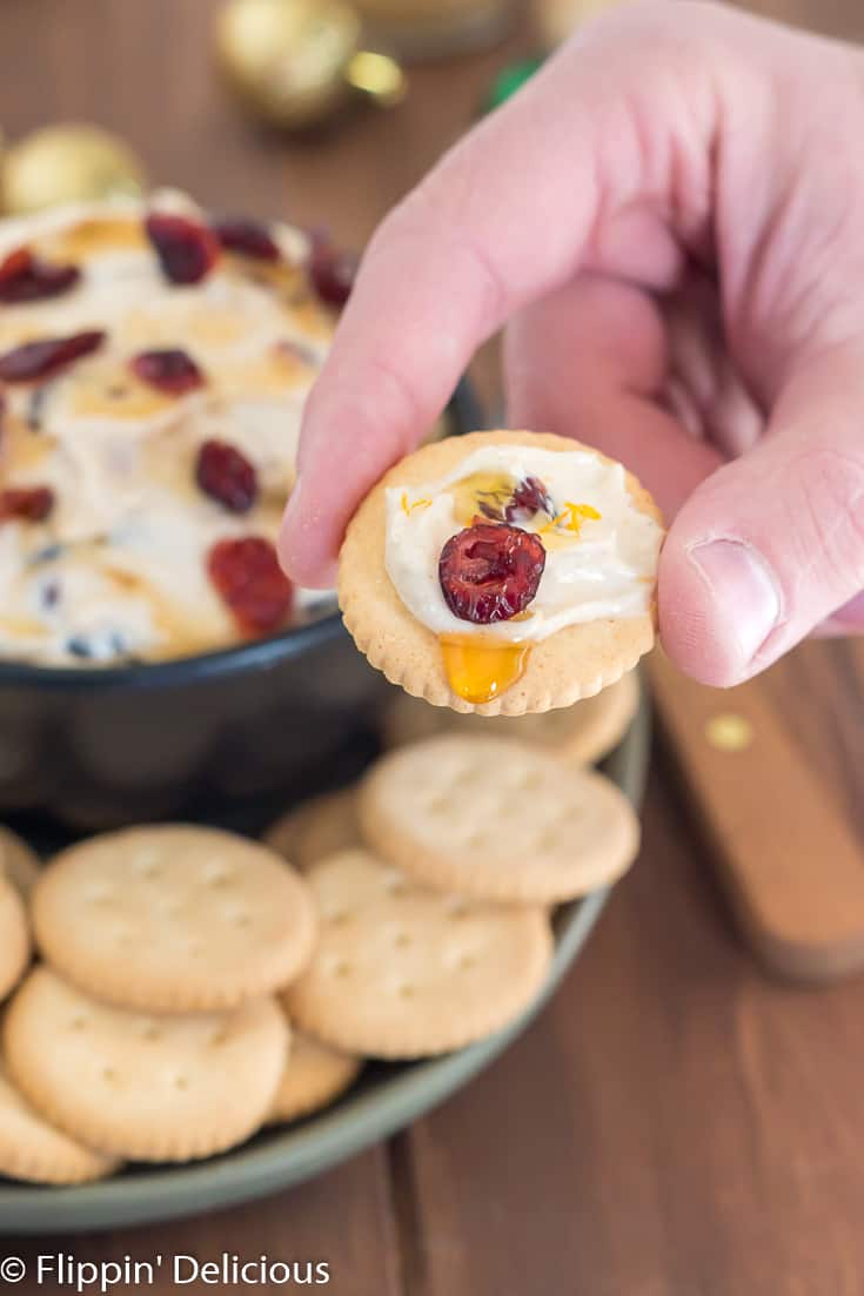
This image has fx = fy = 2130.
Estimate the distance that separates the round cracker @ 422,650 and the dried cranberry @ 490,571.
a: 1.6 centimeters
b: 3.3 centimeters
a: 1.6 centimeters
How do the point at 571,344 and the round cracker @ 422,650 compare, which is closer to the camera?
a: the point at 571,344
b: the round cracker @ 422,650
b: the round cracker @ 422,650
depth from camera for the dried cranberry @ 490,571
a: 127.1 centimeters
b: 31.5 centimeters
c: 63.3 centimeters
b: 31.5 centimeters
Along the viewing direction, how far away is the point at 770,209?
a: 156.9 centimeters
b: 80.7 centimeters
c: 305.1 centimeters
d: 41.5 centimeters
d: 41.5 centimeters
